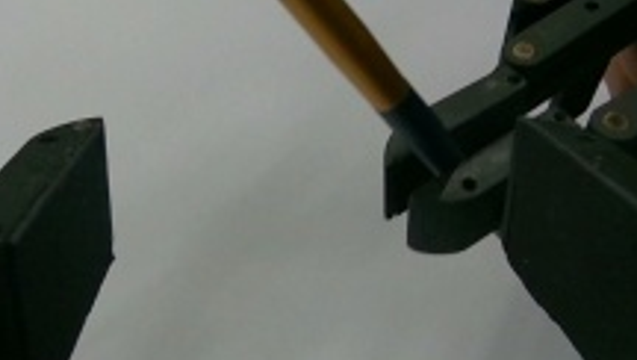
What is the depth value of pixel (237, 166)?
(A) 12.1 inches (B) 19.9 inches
A
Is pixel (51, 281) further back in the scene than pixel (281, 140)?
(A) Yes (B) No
B
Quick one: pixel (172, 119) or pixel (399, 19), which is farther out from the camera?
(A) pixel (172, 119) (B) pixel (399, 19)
B
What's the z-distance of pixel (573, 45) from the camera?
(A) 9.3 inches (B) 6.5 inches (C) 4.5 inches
B
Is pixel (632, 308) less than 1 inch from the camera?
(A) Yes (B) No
B
